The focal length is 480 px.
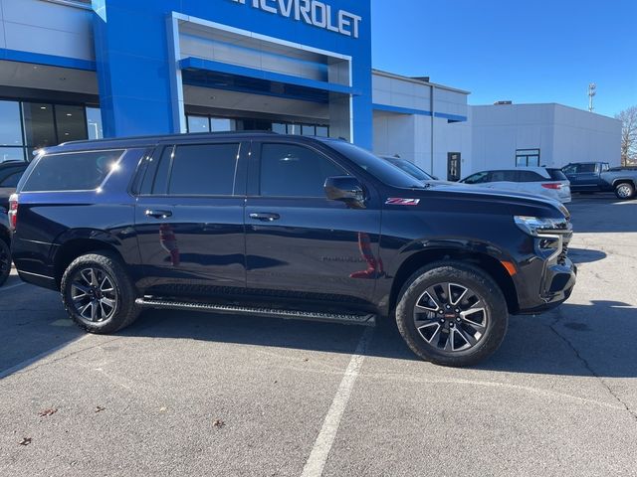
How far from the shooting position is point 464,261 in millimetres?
4051

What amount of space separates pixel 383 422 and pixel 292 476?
81 centimetres

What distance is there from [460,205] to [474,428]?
1.73 m

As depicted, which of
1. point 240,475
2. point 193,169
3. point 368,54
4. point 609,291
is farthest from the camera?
point 368,54

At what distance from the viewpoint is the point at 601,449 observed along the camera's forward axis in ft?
9.33

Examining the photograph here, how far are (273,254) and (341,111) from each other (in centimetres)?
1647

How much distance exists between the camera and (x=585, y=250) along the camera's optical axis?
9398mm

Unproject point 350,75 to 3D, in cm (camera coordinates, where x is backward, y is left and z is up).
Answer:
(-1941, -130, 659)

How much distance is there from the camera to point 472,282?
12.8 ft

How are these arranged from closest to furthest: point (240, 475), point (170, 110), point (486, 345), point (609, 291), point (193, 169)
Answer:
1. point (240, 475)
2. point (486, 345)
3. point (193, 169)
4. point (609, 291)
5. point (170, 110)

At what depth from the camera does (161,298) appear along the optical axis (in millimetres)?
4941

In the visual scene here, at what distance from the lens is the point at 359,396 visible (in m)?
3.60

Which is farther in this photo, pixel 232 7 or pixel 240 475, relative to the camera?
pixel 232 7

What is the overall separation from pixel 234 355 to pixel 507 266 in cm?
251

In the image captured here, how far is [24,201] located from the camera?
5246 millimetres

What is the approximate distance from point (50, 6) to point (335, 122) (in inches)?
431

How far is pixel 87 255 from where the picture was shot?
16.4 feet

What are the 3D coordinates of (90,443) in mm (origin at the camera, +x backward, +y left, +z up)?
(-3010, 1427, -1284)

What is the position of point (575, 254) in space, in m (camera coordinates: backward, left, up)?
(-8.97, -4.79, -0.31)

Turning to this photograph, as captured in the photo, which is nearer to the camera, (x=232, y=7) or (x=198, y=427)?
(x=198, y=427)

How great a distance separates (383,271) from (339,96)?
16.7 meters

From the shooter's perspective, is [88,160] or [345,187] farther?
[88,160]

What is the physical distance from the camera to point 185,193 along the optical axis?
4.70 meters
